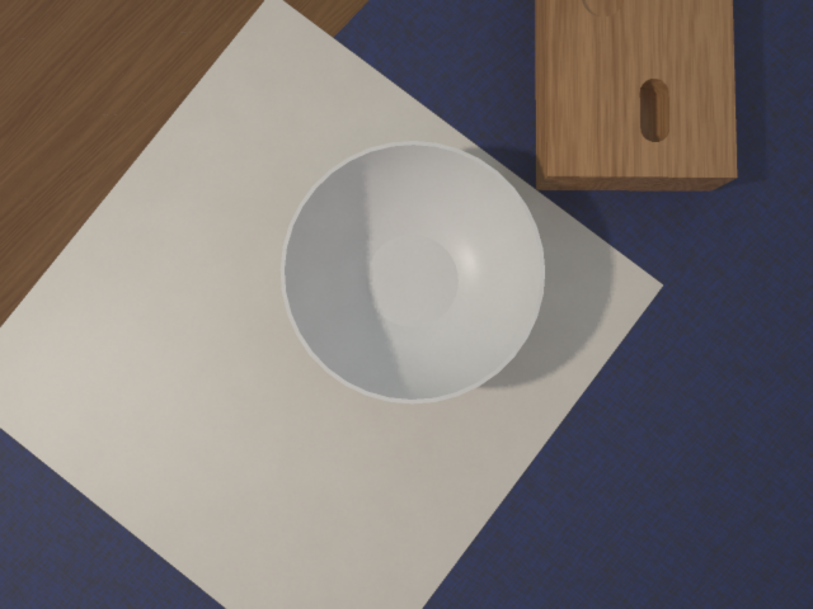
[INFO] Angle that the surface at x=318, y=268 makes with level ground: 53 deg
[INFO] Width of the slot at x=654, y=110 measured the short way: 23 millimeters
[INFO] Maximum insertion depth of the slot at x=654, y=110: 19 millimeters
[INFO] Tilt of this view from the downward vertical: 4 deg
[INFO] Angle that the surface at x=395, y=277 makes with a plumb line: 90 deg
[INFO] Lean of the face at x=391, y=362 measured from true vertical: 42 deg
